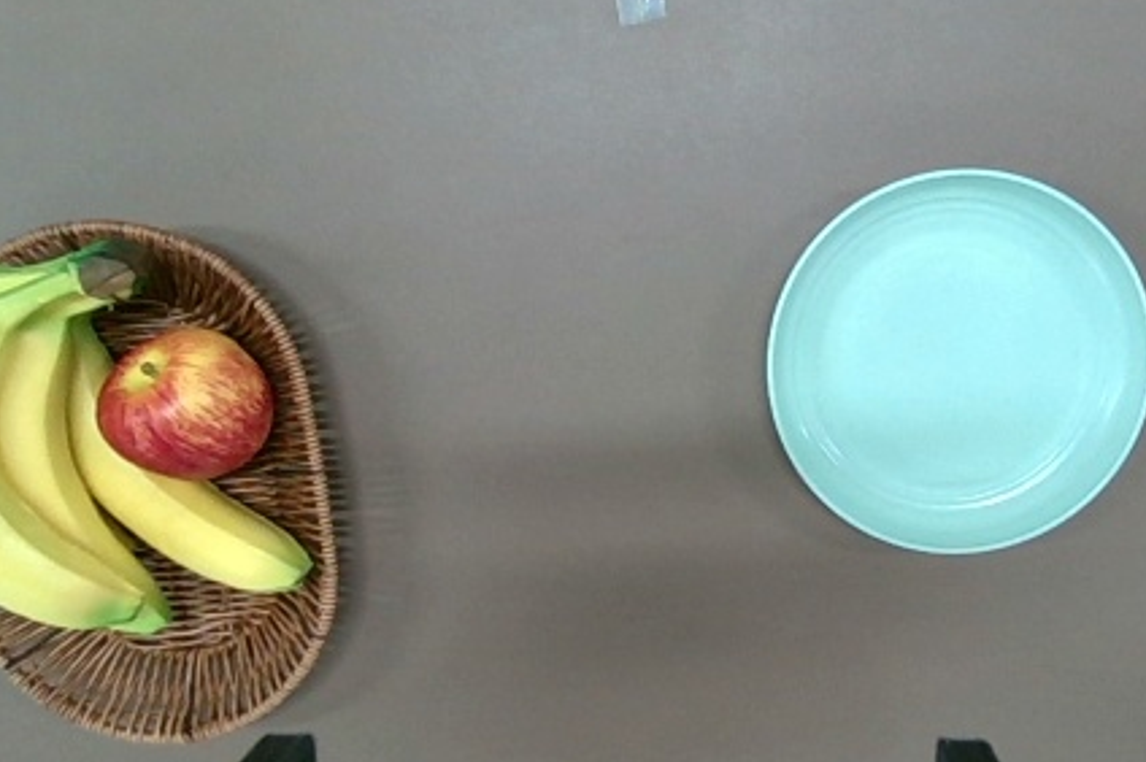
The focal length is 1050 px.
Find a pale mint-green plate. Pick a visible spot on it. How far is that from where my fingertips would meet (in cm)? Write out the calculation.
Where the fingertips would meet: pixel (629, 761), depth: about 16.4 cm
Pale mint-green plate: pixel (960, 328), depth: about 54.8 cm
Ahead = object depth - fingertip depth = 54.8 - 16.4 = 38.4 cm
Right of the fingertips: about 14.9 cm
Down from the fingertips: about -8.2 cm
Total distance = sqrt(ahead^2 + right^2 + down^2) = sqrt(38.4^2 + 14.9^2 + (-8.2)^2) = 42.0 cm
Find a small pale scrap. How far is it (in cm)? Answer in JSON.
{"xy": [641, 4], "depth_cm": 53.1}
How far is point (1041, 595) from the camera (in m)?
0.573
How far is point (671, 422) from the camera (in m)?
0.563
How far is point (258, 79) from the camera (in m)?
0.540
